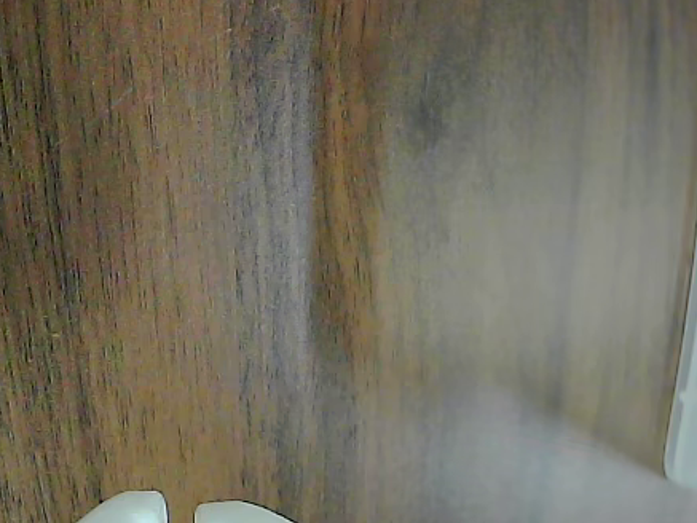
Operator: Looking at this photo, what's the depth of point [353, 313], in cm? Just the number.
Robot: 13.9
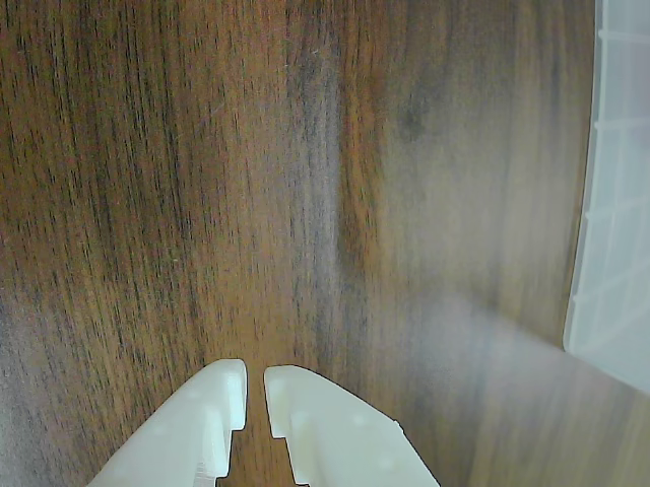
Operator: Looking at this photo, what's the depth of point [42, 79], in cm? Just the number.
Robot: 7.3
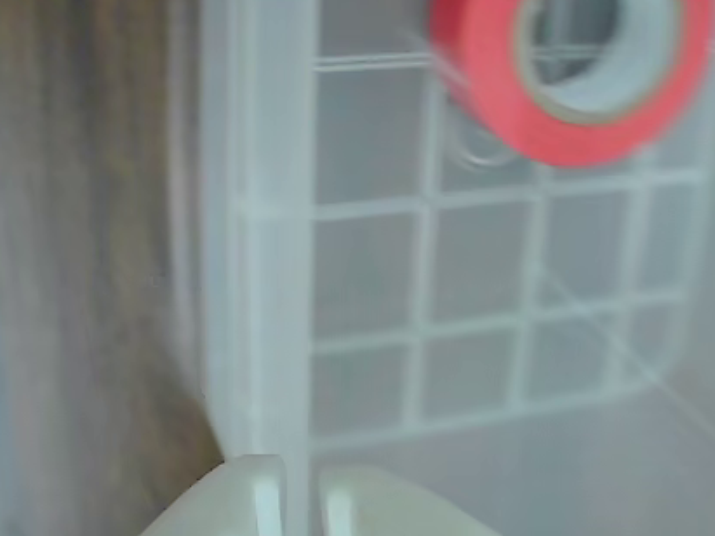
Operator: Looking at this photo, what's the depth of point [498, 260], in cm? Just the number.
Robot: 22.1
